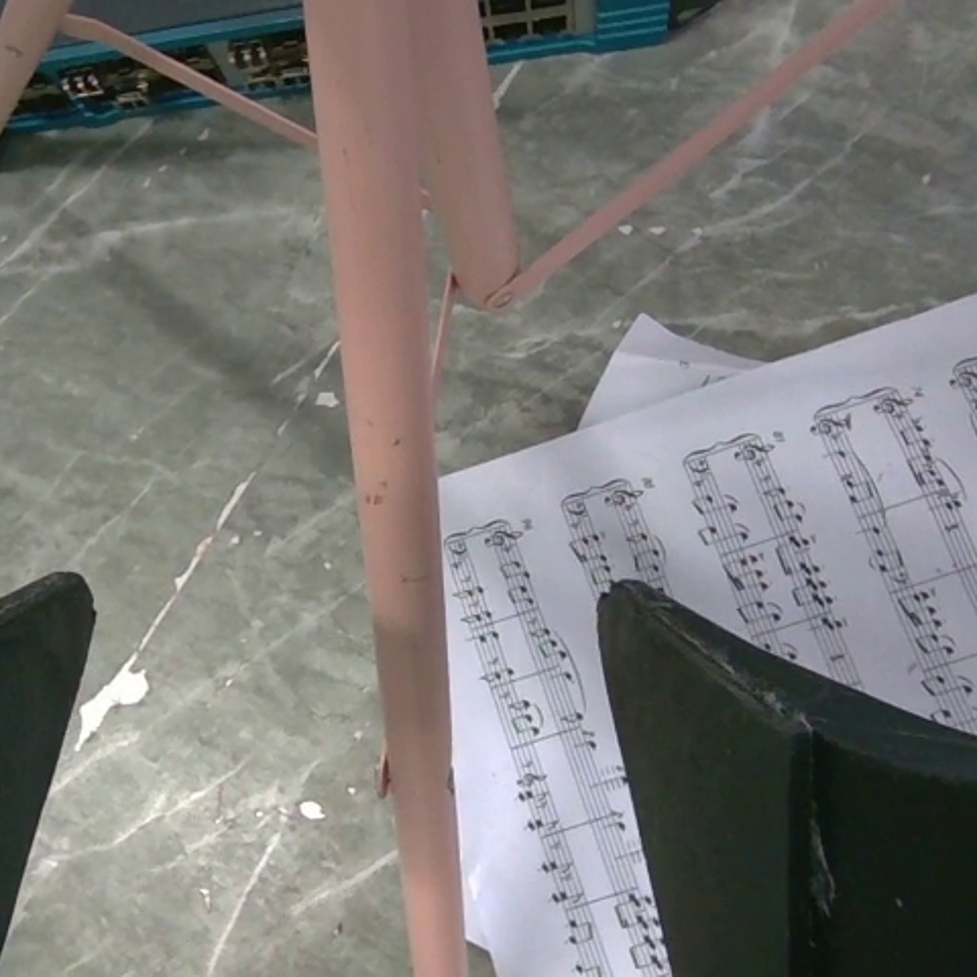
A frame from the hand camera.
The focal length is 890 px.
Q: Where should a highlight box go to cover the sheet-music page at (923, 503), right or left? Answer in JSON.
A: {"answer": "right"}
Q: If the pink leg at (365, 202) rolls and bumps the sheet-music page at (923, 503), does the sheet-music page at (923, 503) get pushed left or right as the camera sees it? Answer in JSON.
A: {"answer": "right"}
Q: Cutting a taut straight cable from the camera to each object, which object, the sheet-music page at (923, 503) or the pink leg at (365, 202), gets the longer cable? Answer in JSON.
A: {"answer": "the sheet-music page"}
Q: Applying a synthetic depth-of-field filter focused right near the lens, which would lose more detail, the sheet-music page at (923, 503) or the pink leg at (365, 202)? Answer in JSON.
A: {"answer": "the sheet-music page"}
